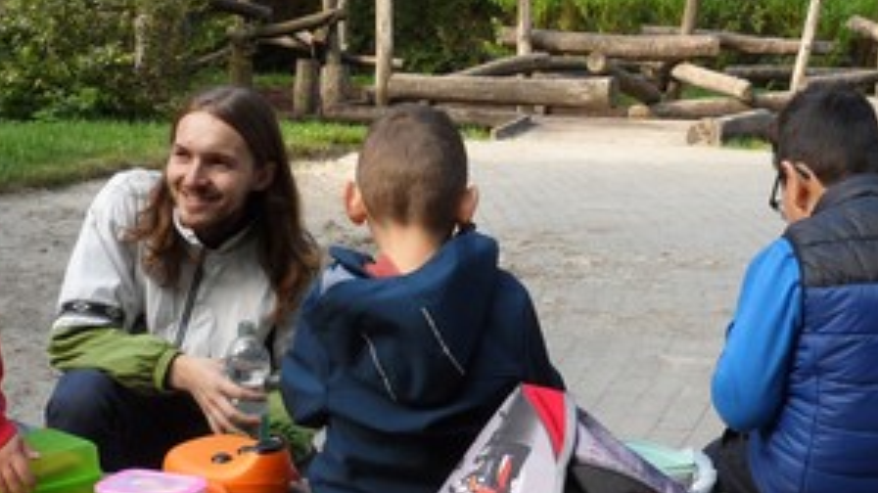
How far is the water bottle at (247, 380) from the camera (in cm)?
365.6
